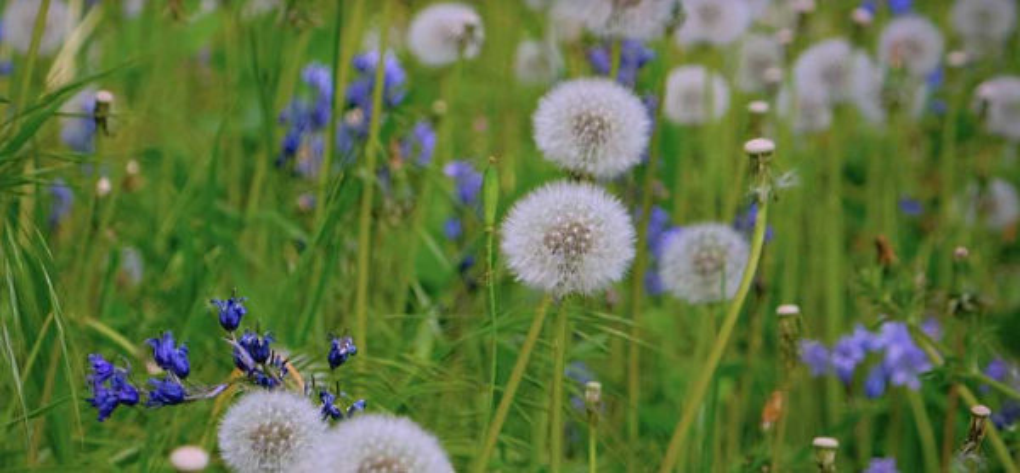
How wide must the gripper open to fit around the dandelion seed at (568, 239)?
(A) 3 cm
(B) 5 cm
B
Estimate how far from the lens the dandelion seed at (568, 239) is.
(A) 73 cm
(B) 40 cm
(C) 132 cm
A
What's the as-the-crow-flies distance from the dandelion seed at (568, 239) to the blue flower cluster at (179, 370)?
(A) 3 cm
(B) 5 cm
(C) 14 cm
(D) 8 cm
C
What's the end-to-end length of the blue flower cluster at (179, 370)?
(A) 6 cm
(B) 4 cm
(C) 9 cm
C
